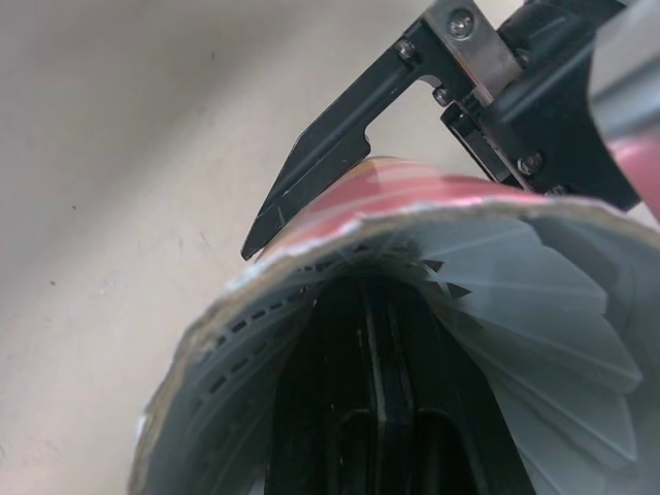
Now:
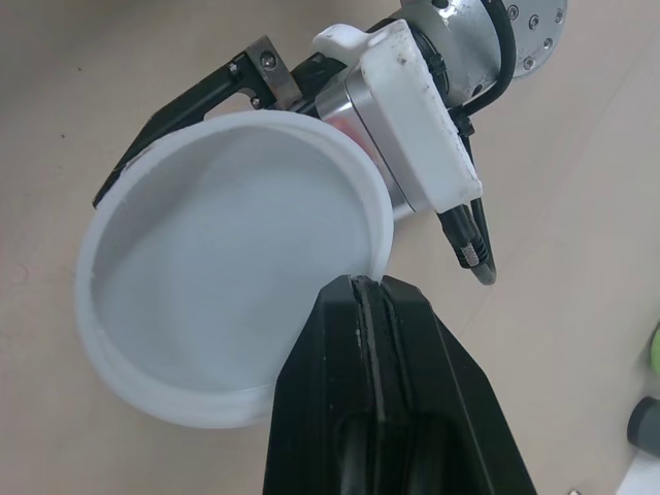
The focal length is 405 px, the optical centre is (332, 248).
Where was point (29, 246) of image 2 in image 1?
[12, 408]
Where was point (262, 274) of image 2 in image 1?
out of view
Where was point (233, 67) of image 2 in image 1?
moved
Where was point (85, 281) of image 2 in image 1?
moved
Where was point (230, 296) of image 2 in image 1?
out of view
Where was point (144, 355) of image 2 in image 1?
out of view
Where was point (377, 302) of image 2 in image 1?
on the gripper
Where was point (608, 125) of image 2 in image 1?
out of view
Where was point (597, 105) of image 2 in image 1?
out of view
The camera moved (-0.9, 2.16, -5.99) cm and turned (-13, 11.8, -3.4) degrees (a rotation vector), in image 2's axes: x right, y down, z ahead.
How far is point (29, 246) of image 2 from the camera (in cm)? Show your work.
Same point in image 1: (12, 408)
Lens distortion: small
With the camera's turn undone = (12, 408) rotated by (13, -11.8, 3.4) degrees = (-132, 307)
Parallax in x = -132 − 29 = -161 px
Pixels from centre = -132 − 332 = -464 px
Depth = (focal length × move right − pixels from centre × move ahead) ÷ parallax = (405 × (-0.9) − (-464) × (-5.99)) ÷ (-161) = (-364.5 − 2779.36) ÷ (-161) = -3143.86 ÷ (-161) = 19.5 cm
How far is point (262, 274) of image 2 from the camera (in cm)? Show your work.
Same point in image 1: out of view, so can't triangulate
Depth ≈ 10.6 cm
